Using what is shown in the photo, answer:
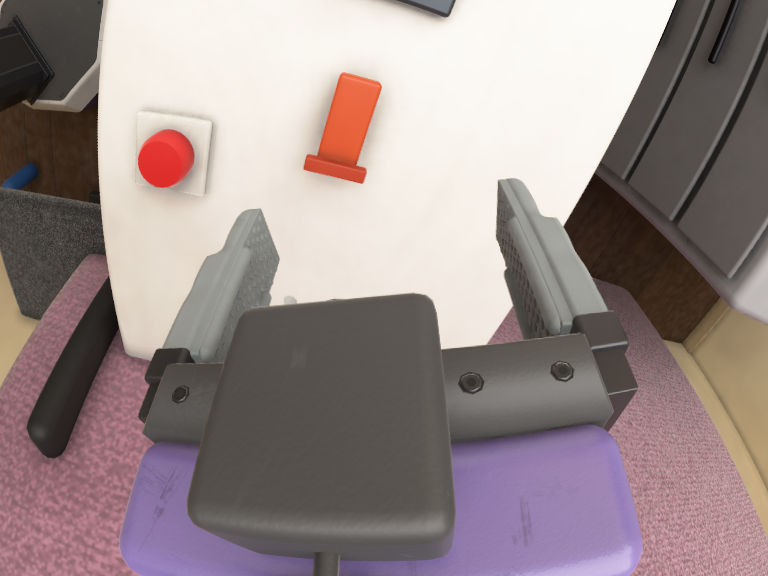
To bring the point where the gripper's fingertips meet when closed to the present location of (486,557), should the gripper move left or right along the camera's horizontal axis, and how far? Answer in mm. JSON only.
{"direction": "right", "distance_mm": 16}

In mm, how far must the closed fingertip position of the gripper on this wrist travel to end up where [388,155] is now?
265

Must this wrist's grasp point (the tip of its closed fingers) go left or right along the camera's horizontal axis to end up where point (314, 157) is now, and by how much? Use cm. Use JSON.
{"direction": "left", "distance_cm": 6.4}

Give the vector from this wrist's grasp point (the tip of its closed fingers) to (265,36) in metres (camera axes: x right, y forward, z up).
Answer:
(-0.111, 0.147, 0.211)

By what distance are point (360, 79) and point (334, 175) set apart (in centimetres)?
9.4

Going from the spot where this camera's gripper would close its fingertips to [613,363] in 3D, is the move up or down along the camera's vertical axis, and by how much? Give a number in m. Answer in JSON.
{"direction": "down", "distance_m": 0.045}

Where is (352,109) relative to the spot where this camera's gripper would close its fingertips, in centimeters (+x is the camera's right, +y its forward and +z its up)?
(-2.7, 17.1, 13.5)

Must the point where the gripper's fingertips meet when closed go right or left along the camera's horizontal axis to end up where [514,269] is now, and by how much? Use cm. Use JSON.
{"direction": "right", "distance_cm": 4.8}

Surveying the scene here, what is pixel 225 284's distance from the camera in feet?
0.385

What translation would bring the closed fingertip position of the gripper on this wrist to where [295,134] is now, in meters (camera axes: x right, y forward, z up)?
(-0.090, 0.215, 0.130)

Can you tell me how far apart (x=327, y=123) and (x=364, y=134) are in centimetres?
3.6

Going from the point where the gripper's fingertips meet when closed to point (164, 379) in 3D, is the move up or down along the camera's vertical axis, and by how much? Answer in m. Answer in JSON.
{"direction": "down", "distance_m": 0.049}

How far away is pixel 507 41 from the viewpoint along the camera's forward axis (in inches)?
12.59

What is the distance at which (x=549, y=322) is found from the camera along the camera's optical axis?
0.090 metres

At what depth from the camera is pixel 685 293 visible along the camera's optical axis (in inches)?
67.53

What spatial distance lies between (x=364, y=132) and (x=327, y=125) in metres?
0.035

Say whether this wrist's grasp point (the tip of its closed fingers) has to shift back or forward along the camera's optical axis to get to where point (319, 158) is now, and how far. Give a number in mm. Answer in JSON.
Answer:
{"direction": "forward", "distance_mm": 192}

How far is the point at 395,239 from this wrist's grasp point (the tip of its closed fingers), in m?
0.310

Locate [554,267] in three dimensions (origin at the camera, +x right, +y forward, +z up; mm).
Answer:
(47, 100, 6)

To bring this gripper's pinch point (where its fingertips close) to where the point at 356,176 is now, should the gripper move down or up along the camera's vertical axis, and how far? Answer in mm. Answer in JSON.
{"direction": "up", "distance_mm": 78}
